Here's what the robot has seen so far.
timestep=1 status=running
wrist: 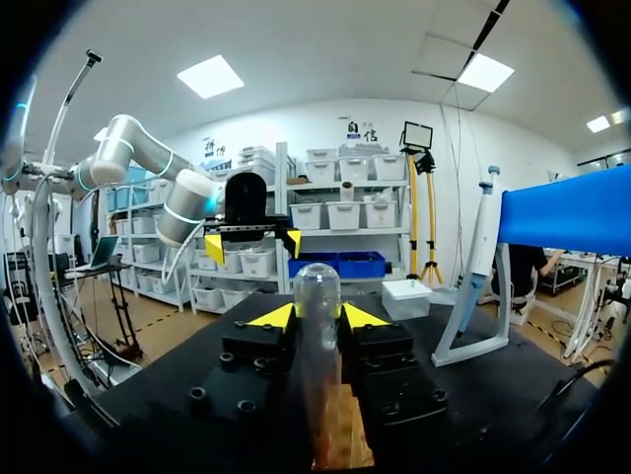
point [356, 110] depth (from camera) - 2.3 m
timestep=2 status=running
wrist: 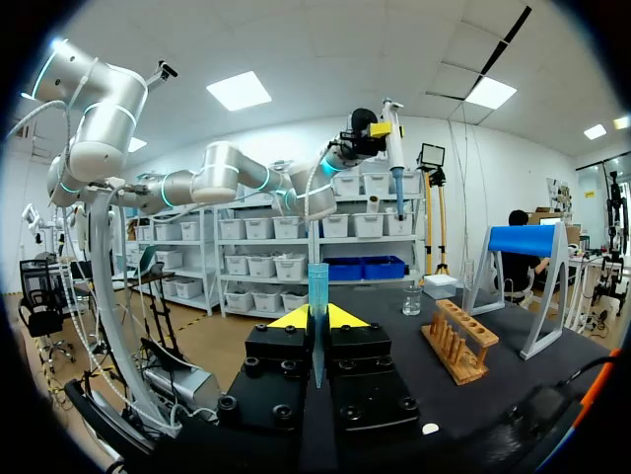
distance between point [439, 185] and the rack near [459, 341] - 2.2 m
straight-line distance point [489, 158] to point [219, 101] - 3.9 m
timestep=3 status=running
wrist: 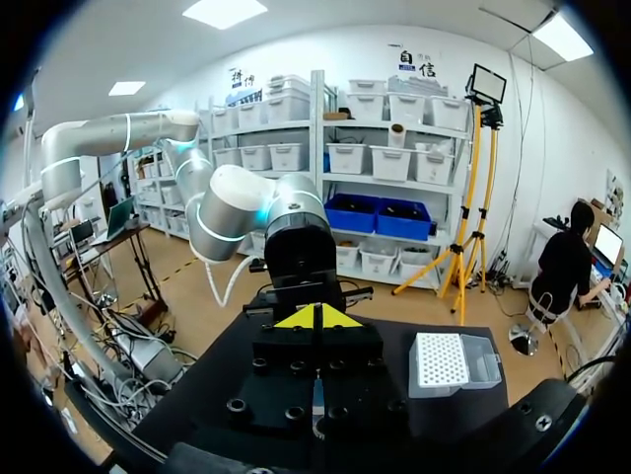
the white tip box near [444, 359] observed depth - 0.3 m
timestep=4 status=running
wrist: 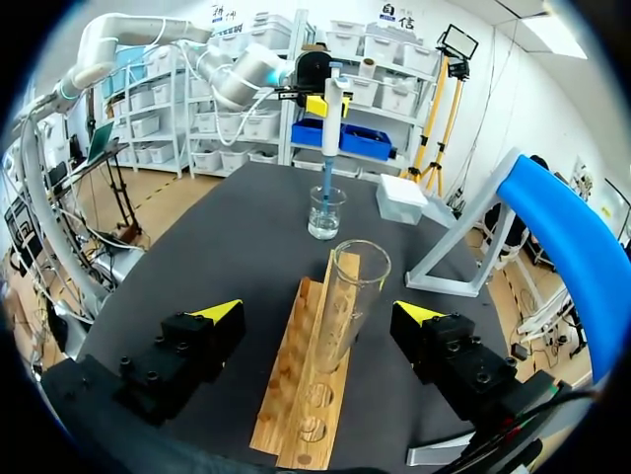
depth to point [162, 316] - 0.2 m
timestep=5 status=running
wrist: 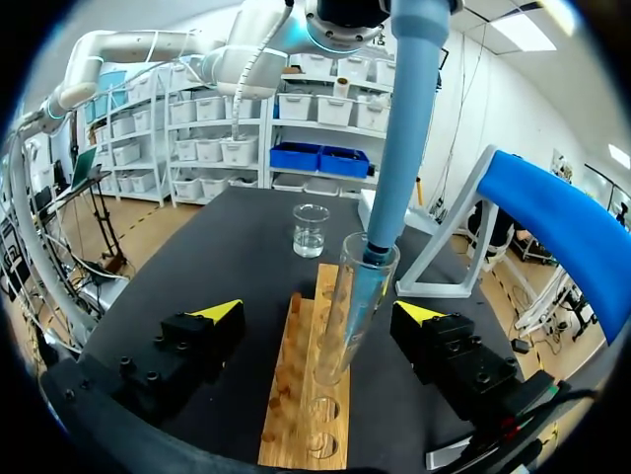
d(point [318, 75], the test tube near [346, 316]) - 1.8 m
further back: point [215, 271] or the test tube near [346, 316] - point [215, 271]
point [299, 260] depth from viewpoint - 0.4 m
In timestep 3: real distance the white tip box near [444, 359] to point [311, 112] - 1.6 m
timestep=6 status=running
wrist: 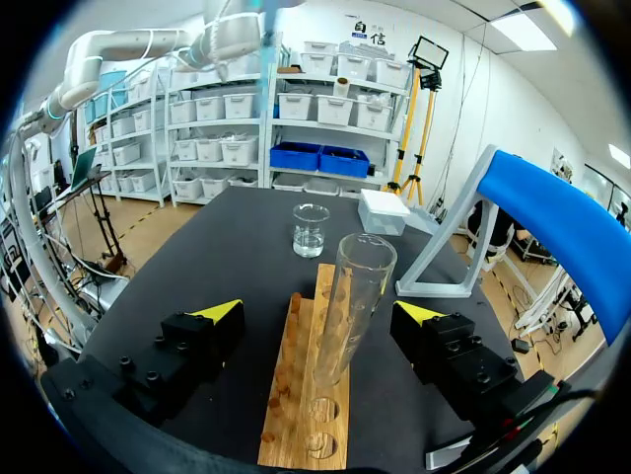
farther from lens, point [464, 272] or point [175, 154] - point [175, 154]
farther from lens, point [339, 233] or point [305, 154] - point [305, 154]
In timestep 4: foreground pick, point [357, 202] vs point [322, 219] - point [322, 219]
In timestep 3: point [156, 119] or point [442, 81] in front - point [156, 119]
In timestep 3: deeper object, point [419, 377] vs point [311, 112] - point [311, 112]
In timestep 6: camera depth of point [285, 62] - 1.6 m
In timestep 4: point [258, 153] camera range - 1.9 m
